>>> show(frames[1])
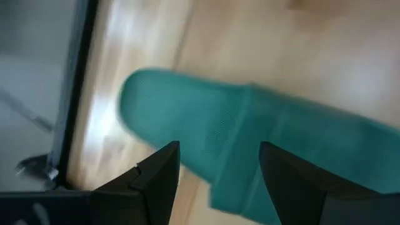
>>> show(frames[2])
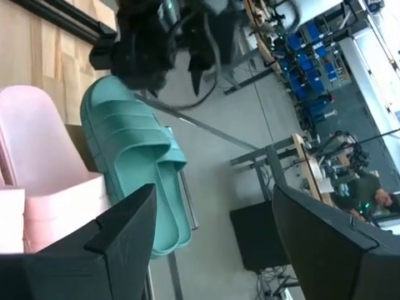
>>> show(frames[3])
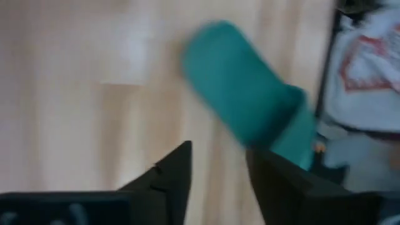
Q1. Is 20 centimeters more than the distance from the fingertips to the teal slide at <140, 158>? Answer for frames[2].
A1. no

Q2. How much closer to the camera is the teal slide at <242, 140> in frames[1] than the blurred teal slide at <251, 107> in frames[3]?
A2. 12.6 centimeters

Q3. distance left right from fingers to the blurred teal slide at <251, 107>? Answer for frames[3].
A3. right by 5.4 centimeters

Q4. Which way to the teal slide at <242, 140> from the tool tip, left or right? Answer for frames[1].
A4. right

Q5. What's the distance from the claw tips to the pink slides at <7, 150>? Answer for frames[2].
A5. 27.4 centimeters

